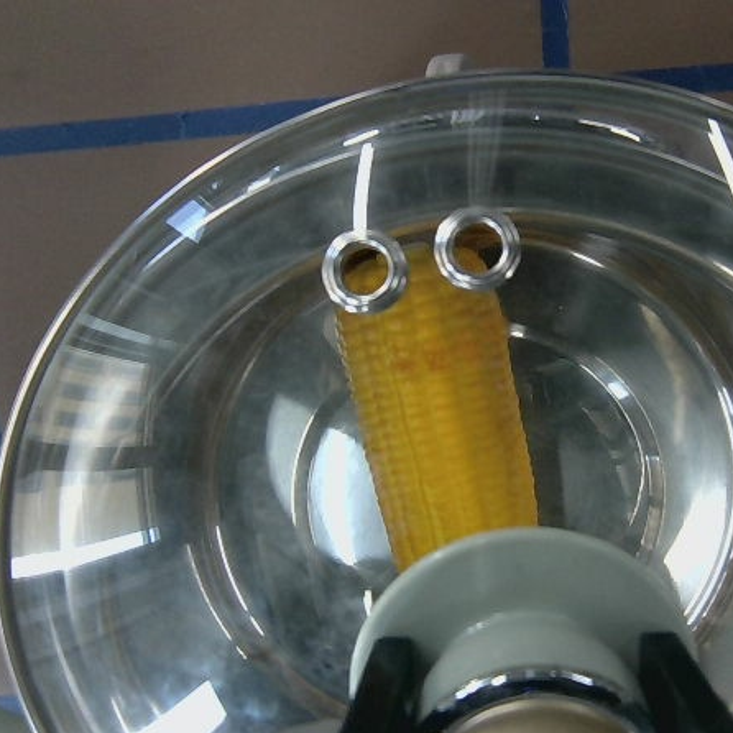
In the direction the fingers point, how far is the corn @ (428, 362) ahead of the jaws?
6 cm
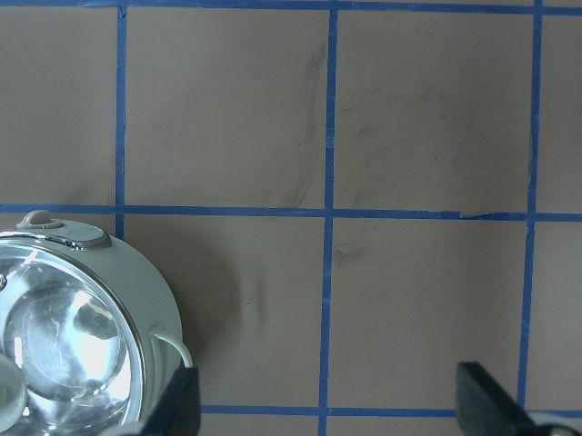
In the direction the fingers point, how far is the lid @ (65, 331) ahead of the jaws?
28 cm
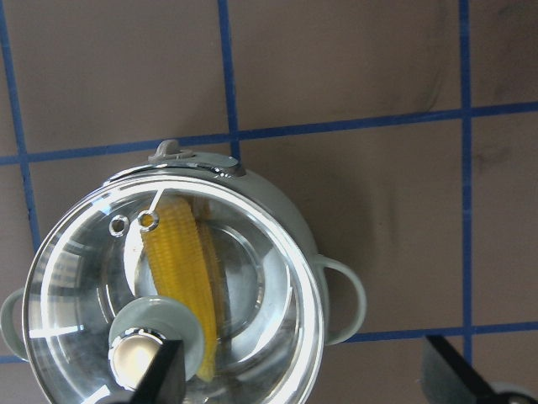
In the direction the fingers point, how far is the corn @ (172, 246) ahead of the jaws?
17 cm
